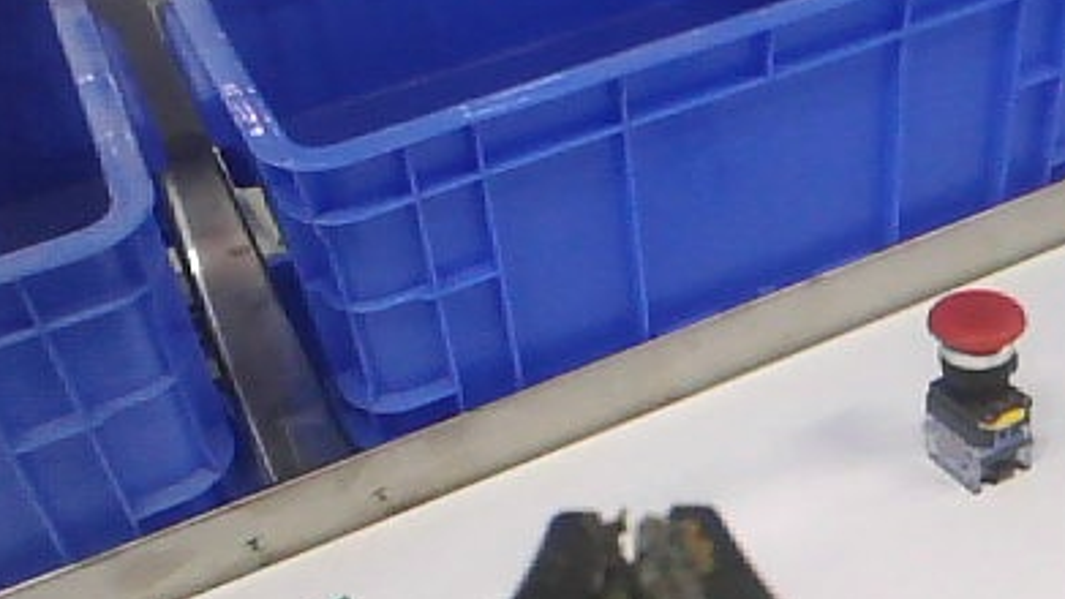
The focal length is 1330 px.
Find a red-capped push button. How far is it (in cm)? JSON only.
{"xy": [973, 325], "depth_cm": 52.7}
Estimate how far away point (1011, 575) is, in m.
0.515
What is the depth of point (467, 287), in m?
0.563
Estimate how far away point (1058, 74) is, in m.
0.653
